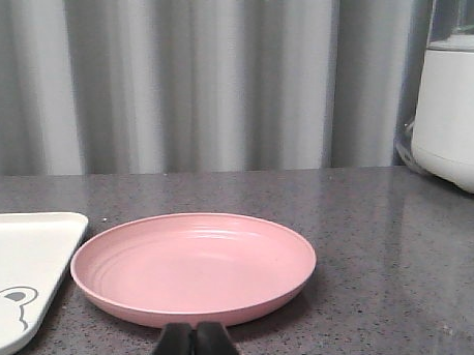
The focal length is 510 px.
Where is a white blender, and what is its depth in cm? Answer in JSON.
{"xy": [469, 124], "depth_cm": 57.3}
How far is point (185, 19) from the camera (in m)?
0.725
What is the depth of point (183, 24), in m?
0.727
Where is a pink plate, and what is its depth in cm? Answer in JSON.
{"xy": [228, 269], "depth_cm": 43.5}
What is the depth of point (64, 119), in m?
0.755
